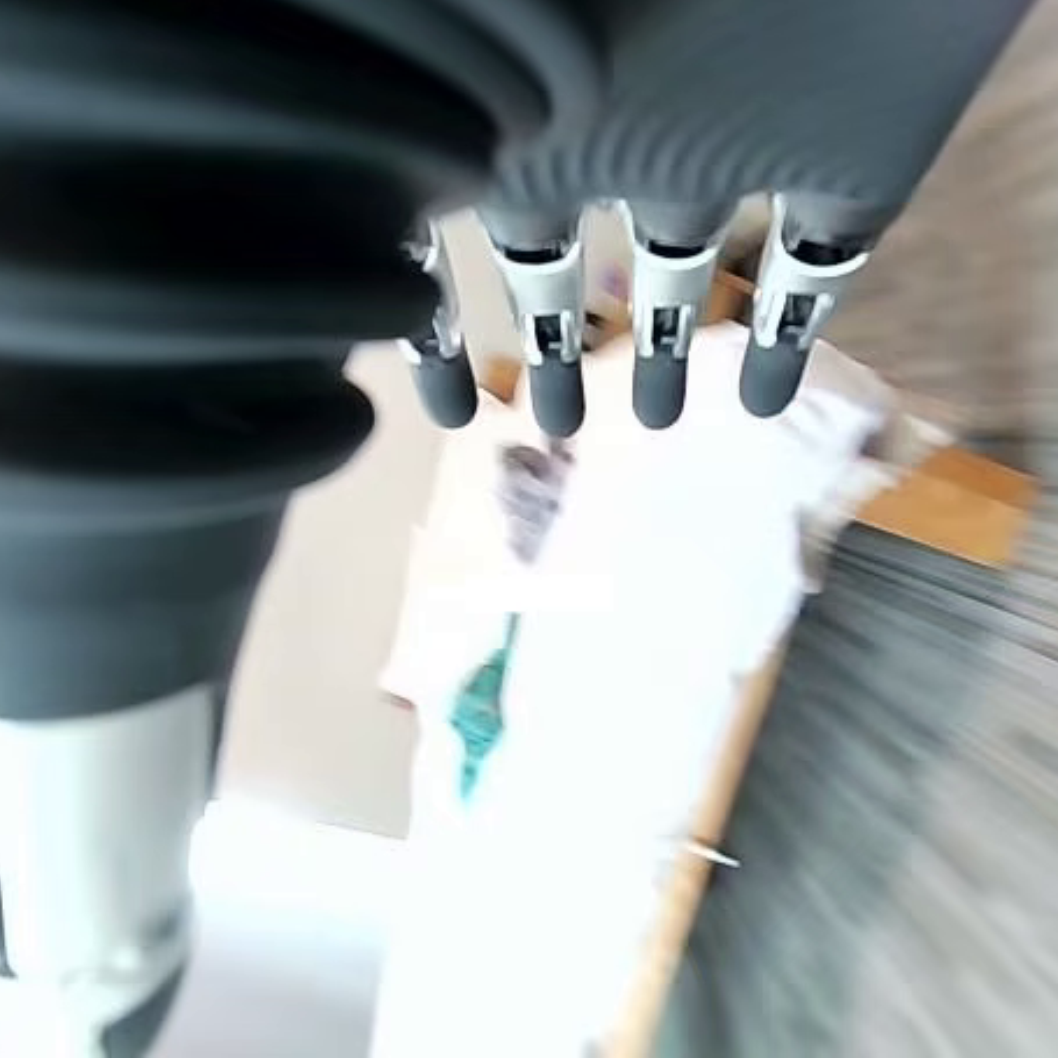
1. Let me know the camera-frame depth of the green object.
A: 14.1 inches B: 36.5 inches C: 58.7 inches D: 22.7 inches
B
